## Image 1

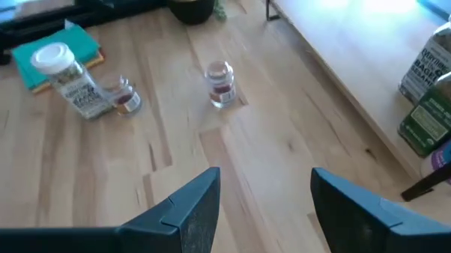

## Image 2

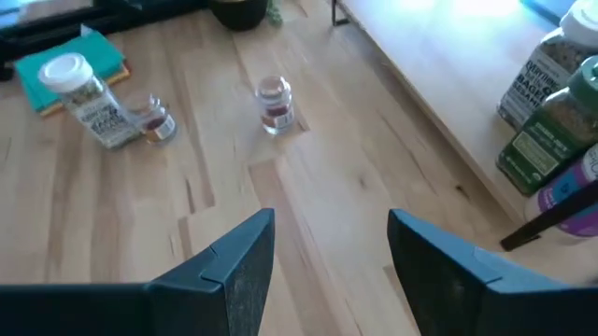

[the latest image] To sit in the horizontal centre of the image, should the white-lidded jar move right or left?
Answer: Right
